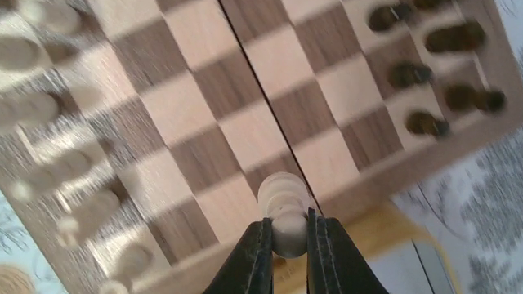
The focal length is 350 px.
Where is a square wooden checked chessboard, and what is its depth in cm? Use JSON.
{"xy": [216, 78], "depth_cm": 18.5}
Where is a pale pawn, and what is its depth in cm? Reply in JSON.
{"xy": [71, 165], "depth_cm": 17.1}
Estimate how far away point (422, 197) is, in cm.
23.7
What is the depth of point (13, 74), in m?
0.173
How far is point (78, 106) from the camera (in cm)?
17.9
